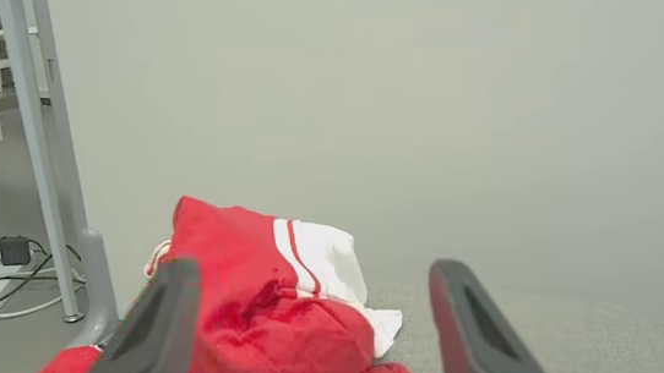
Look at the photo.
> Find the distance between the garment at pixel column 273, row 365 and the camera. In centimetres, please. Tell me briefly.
Roughly 24.3 centimeters from the viewpoint.
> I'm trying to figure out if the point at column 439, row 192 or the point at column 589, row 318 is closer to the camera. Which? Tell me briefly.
I'd say the point at column 589, row 318.
